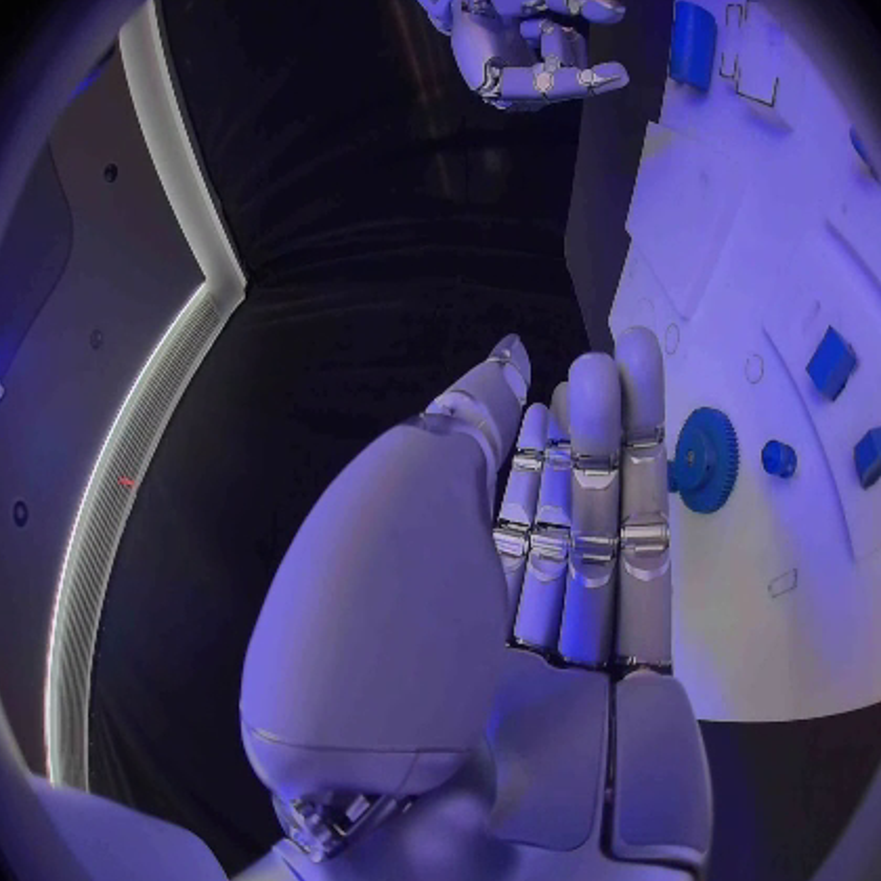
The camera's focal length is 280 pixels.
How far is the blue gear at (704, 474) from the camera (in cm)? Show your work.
Physical size: about 5.8 cm
Edges: (704, 407), (704, 512)
Size in pixels = 512 - 407 = 105 px
Distance from the camera = focal length * physical size / size in pixels = 280 * 5.8 / 105 = 15.5 cm
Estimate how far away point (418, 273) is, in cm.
104.9
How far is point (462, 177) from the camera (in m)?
0.862
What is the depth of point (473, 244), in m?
1.030
